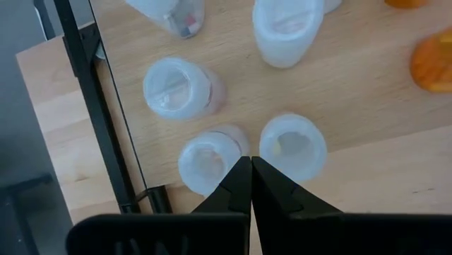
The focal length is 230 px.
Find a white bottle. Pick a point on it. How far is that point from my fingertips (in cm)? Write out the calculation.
Where the fingertips would meet: pixel (249, 169), depth: about 11.0 cm
White bottle: pixel (287, 20), depth: about 10.6 cm
Ahead = object depth - fingertip depth = 10.6 - 11.0 = -0.4 cm
Right of the fingertips: about 1.8 cm
Down from the fingertips: about -7.0 cm
Straight-line distance = sqrt(ahead^2 + right^2 + down^2) = sqrt((-0.4)^2 + 1.8^2 + (-7.0)^2) = 7.2 cm
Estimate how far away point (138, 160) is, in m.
0.19
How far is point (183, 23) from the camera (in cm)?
16.2
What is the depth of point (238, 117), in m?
0.17
